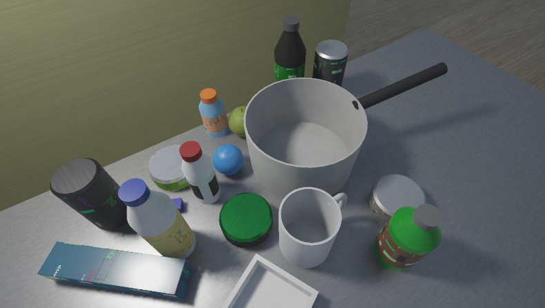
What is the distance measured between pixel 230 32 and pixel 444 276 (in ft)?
2.67

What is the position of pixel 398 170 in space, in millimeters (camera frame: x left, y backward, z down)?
(-238, -530, 31)

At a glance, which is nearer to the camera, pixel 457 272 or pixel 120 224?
pixel 457 272

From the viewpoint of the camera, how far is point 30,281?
1.405ft

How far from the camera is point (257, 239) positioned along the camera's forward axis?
42.7 centimetres

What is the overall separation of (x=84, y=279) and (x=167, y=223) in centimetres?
15.9

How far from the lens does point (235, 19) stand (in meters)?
0.85

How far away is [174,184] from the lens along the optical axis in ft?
1.63

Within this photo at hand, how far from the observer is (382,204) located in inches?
17.73

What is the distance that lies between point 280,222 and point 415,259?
189 millimetres

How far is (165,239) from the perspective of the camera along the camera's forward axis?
372 millimetres

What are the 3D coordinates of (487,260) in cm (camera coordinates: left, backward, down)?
(-33.1, -42.7, 16.4)

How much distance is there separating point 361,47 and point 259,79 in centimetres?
115.4

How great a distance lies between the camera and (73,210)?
0.50 metres

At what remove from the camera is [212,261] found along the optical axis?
43.8 cm

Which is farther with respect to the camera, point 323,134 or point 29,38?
point 29,38

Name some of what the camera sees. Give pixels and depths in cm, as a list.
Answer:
- bottle [213, 113]: 53.5 cm
- can [167, 169]: 50.2 cm

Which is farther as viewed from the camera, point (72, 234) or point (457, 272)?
point (72, 234)
